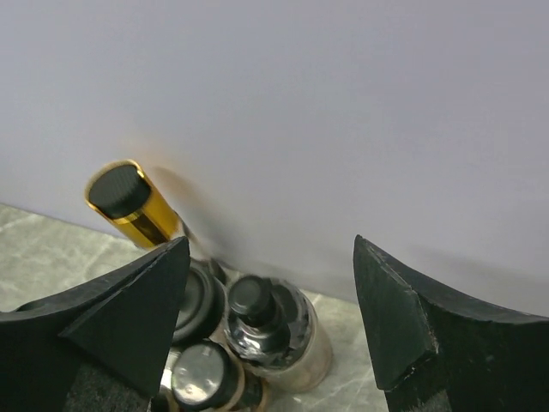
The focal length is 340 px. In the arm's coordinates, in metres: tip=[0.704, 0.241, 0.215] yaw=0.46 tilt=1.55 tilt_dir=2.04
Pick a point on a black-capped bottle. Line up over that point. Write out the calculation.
Black-capped bottle: at (275, 332)
Spot straight below the gripper: (303, 317)
Error right in the picture: about -0.017 m
Error up in the picture: about -0.011 m
Picture right, in the arm's axes = (cos(yaw), sin(yaw)) = (cos(0.46), sin(0.46)) = (0.896, 0.444)
Picture up, in the arm's axes = (-sin(yaw), cos(yaw)) = (-0.444, 0.896)
Move = error right * picture right + error up * picture up = -0.017 * (0.896, 0.444) + (-0.011) * (-0.444, 0.896) = (-0.010, -0.017) m
Target = tip + move = (0.704, 0.241) + (-0.010, -0.017) = (0.694, 0.224) m
Distance to move = sqrt((-0.010)^2 + (-0.017)^2) = 0.01972 m
Lined up before the move (within 0.02 m)? 0.01972 < 0.02, so yes
